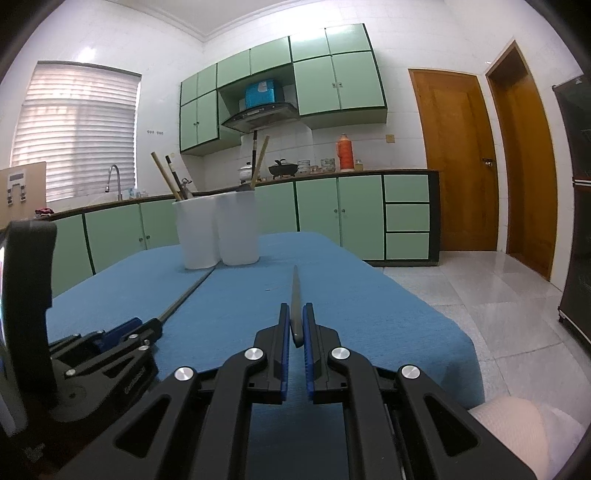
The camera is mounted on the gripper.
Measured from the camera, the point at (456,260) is 1702 mm away.
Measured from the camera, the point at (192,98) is 2113 mm away.
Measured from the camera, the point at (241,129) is 2304 mm away.
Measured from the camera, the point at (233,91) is 2111 mm away.
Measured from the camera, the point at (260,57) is 1721 mm away.
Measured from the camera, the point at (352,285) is 249 mm away.
